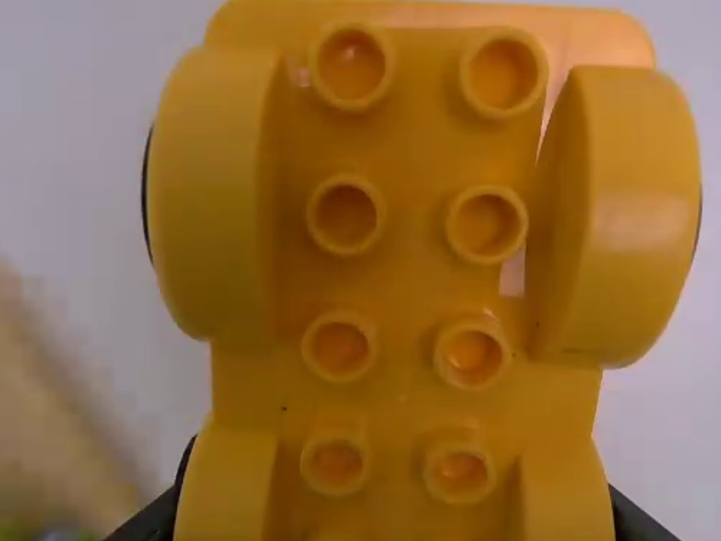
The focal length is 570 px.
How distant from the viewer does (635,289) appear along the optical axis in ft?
0.195

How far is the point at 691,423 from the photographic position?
0.196m

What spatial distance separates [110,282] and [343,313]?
184mm

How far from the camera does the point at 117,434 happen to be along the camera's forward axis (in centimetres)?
22.8

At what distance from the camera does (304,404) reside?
73 millimetres

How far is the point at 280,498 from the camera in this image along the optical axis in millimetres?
74

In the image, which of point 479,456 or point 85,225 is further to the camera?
point 85,225

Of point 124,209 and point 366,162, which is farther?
point 124,209

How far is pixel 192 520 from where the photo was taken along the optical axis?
0.068 meters

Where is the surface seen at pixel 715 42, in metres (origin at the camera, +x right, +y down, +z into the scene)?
(0.119, -0.076, 0.187)

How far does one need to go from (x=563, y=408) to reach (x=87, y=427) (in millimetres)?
215

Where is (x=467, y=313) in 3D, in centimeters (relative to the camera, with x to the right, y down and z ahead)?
(1.3, 0.5, 7.0)

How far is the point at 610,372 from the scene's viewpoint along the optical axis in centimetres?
19.8

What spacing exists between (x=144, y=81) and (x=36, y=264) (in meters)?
0.085

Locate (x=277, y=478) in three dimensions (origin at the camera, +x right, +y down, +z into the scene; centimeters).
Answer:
(-1.1, 2.7, 7.3)

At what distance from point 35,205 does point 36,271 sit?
0.086 ft

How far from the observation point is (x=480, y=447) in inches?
2.74

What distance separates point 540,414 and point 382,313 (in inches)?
0.98

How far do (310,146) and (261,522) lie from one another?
46 mm

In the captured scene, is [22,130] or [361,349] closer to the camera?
[361,349]

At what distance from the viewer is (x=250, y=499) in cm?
6.8
